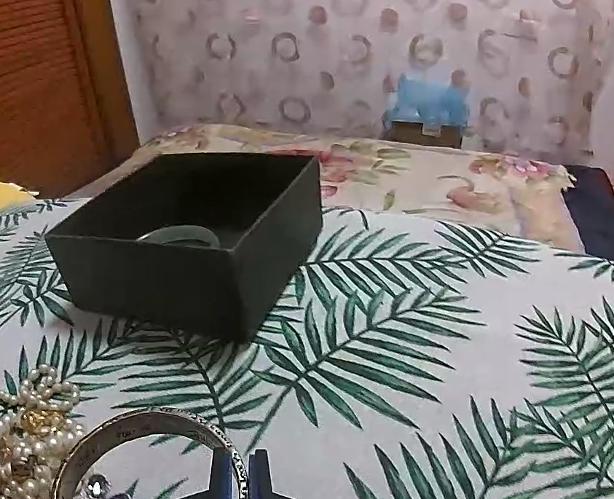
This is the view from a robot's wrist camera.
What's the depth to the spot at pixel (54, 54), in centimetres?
108.9 cm.
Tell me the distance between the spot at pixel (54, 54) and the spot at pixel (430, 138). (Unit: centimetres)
141.0 cm.
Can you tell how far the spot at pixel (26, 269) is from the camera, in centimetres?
31.2 cm.
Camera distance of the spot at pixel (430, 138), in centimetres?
179.7 cm.
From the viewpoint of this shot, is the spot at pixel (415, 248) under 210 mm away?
No.
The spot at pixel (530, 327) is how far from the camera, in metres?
0.227 m.
